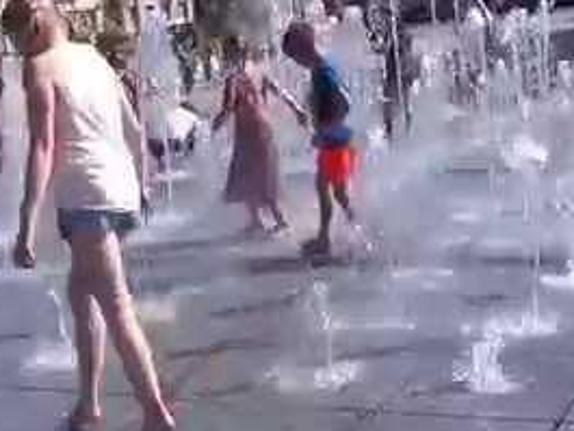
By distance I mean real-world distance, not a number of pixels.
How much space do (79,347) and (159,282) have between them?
101 inches

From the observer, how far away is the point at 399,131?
510 inches

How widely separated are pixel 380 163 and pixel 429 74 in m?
7.81

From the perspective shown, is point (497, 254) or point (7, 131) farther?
point (7, 131)

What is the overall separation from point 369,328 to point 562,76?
40.6 ft

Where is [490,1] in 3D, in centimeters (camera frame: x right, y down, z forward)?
(896, -945, 5611)

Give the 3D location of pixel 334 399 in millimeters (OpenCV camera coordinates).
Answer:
(186, 720, 4850)

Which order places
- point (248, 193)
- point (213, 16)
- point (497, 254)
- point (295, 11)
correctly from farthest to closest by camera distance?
point (213, 16) → point (295, 11) → point (248, 193) → point (497, 254)

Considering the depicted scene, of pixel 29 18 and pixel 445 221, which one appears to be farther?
pixel 445 221

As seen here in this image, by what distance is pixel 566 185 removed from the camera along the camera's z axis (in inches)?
360

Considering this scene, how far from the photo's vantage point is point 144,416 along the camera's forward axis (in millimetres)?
4566

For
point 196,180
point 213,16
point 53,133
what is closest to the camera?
point 53,133

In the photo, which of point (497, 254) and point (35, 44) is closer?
point (35, 44)

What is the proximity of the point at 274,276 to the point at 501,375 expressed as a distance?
235cm

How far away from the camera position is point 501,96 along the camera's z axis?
54.1 ft

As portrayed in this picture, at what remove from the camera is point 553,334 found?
5.45 meters

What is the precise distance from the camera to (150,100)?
1534 cm

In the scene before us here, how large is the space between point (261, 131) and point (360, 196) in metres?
1.43

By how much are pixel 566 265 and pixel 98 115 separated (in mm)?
3182

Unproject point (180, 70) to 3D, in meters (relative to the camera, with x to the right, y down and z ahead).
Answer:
(-2.07, -2.82, 24.28)

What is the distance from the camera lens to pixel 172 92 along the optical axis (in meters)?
20.4

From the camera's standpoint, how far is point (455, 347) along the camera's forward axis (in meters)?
5.39

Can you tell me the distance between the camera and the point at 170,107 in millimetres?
14665
